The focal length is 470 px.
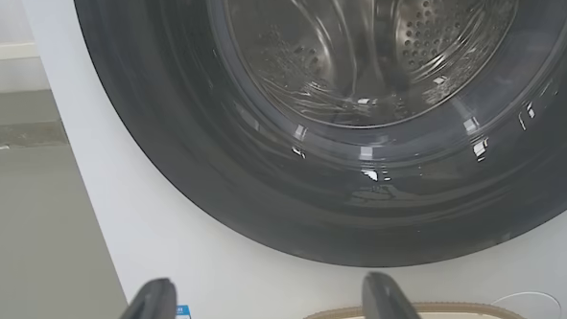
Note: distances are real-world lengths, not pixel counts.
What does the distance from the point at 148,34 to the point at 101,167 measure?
14.5 centimetres

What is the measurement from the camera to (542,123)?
0.40m

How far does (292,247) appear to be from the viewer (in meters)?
0.45

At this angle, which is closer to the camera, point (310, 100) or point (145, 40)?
point (145, 40)

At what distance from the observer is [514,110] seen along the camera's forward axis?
1.352ft

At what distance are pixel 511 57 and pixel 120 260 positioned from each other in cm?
43.0

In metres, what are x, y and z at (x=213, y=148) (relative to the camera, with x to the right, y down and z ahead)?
(-0.061, -0.009, 0.412)

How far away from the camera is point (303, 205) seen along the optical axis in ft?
1.43

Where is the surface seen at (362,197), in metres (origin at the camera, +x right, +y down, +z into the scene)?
(0.072, 0.036, 0.438)

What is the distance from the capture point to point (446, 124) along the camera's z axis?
44.9cm

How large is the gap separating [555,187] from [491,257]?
0.401 ft

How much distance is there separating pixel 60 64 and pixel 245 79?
15.3cm

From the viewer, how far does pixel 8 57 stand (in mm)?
1140

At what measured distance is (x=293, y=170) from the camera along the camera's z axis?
1.422 ft

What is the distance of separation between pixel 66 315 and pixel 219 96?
1.597 feet

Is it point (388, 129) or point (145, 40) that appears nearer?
point (145, 40)

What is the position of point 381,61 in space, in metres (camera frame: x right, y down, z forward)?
(0.090, -0.090, 0.451)

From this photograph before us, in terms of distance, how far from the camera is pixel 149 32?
36.8cm

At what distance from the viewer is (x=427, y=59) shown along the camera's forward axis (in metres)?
0.45

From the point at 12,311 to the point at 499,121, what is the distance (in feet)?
2.37
